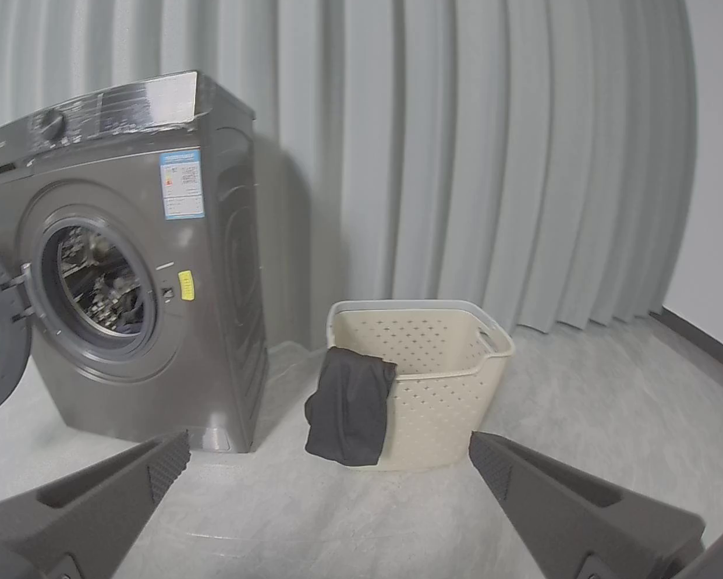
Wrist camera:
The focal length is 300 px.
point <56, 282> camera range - 494 mm
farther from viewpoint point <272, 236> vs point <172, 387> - Point <272, 236>
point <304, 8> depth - 700 mm
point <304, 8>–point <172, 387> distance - 1117 mm
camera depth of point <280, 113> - 870 mm
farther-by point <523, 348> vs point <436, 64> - 417 mm
